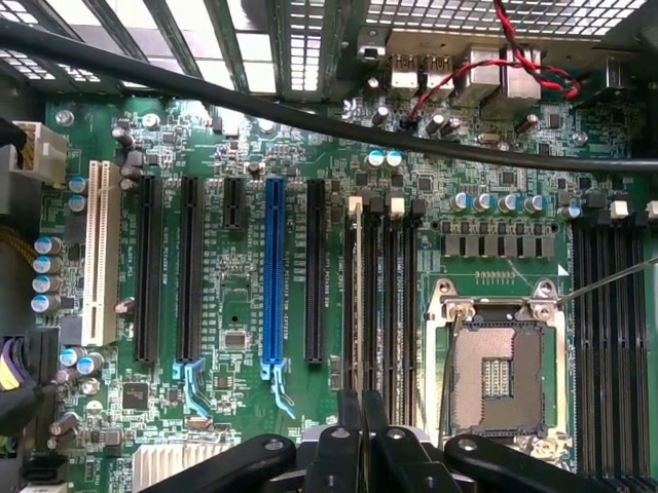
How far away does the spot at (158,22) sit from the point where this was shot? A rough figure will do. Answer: Approximately 0.15 m.
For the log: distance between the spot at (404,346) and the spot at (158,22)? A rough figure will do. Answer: approx 0.18 m
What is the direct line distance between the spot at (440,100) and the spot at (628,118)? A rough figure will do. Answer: Just about 0.11 m.
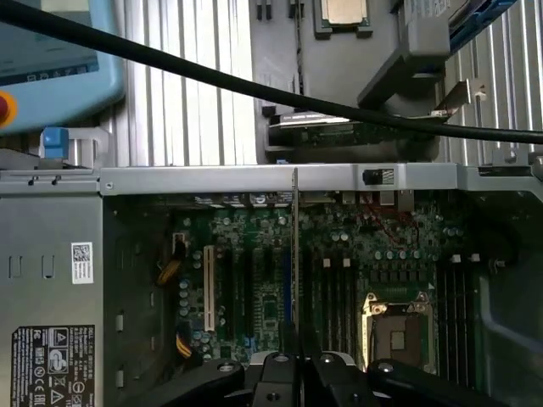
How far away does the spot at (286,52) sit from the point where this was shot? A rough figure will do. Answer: Approximately 0.38 m.
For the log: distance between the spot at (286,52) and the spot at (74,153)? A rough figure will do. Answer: approx 0.26 m
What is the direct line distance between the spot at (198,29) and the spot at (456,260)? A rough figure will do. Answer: Just about 0.38 m.
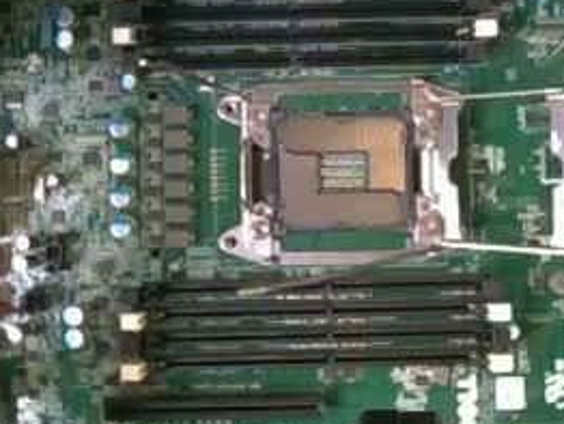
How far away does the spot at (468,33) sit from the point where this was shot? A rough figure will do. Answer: Approximately 0.34 m.
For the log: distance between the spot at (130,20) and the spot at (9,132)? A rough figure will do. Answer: approx 0.07 m
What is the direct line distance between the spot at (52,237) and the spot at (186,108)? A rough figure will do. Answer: Just about 0.08 m.
